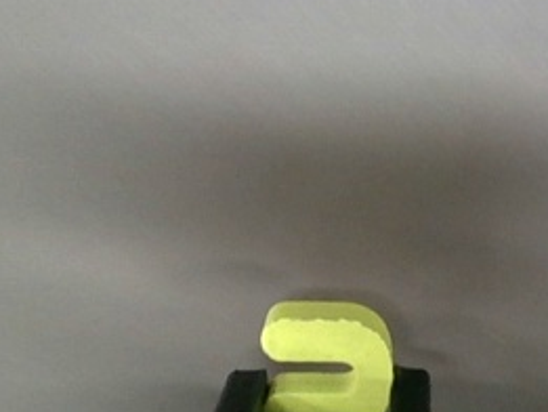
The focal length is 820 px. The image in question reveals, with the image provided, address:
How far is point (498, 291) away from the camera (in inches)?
6.81

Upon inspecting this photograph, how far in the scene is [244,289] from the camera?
0.181 meters

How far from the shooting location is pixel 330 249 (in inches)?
6.91

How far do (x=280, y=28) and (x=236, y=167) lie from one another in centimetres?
3.1

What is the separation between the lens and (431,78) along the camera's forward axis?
0.536ft

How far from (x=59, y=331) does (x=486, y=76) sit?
10.7cm

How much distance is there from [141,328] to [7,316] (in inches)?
1.17

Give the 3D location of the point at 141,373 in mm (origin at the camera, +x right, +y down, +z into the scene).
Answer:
(-28, 36, 189)

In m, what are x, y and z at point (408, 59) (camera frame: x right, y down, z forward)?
(0.028, -0.030, 0.163)

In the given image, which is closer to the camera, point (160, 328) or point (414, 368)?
point (414, 368)

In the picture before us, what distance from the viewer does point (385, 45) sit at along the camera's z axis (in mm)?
163

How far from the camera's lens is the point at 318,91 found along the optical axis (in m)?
0.167

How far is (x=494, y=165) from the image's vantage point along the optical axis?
166mm

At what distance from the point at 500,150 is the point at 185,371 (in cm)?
8.4

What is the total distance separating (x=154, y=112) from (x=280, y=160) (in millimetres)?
28

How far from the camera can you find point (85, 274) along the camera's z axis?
18.5 cm

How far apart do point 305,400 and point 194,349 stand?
0.040 meters

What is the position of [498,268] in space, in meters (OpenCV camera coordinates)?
(0.048, 0.013, 0.172)

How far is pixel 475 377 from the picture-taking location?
0.179 metres
